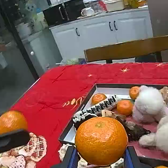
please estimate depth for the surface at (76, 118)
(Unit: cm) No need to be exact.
37 cm
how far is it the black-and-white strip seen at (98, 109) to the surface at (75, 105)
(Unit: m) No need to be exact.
0.11 m
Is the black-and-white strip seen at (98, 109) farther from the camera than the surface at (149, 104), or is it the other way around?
The black-and-white strip seen at (98, 109)
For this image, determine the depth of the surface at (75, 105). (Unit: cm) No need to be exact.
50 cm
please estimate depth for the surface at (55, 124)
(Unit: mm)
461 mm
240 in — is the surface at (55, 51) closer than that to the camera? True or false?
True
